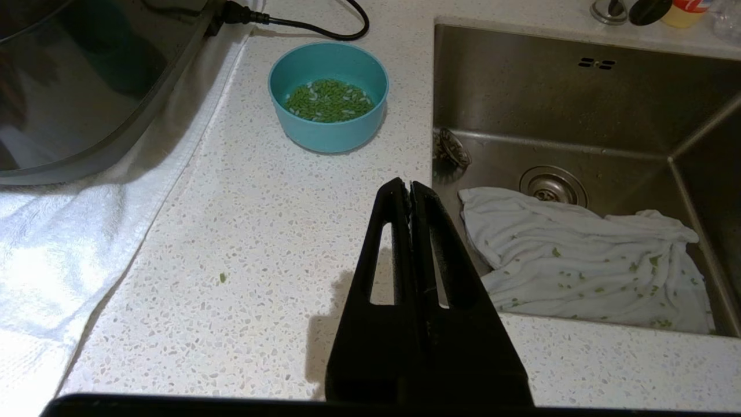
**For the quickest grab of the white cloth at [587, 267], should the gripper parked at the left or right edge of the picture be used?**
right

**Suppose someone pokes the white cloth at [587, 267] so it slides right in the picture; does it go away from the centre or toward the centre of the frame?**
away from the centre

